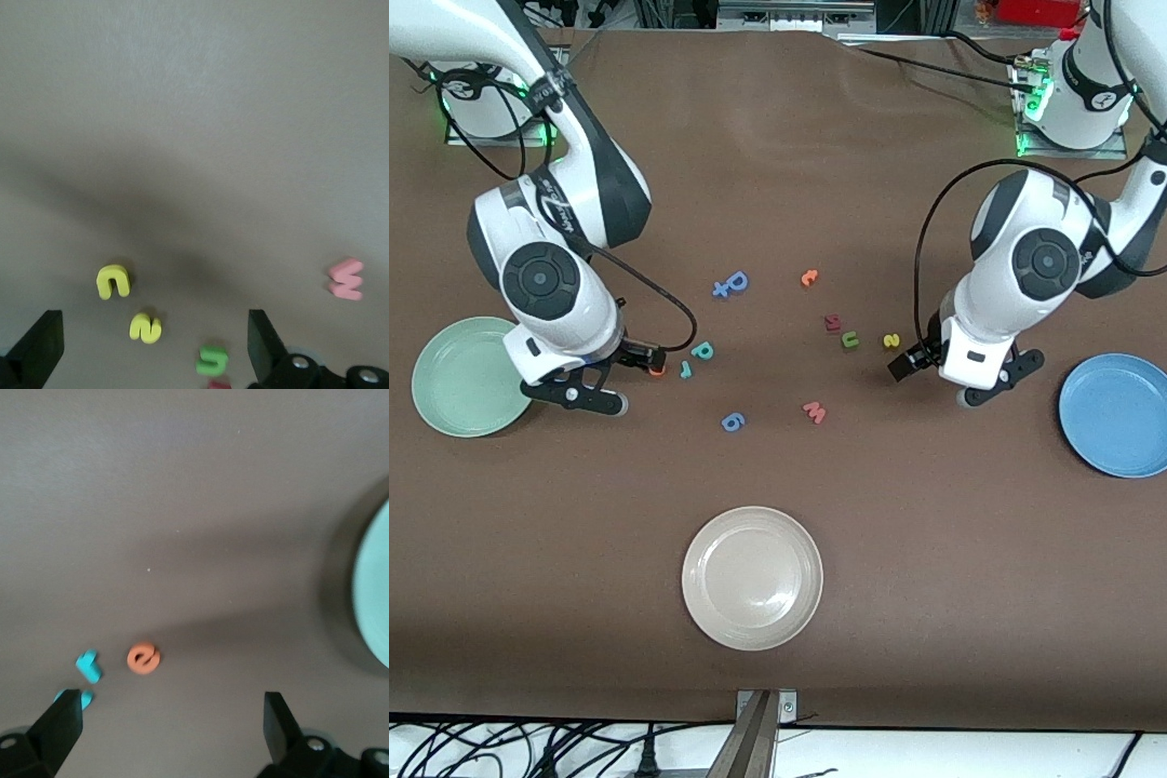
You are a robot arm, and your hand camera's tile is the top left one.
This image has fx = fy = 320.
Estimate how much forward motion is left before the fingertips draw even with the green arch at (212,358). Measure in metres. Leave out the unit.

0.093

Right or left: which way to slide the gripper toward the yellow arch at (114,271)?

left

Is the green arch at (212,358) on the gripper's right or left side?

right

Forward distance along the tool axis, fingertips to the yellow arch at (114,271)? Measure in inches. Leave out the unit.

2.9

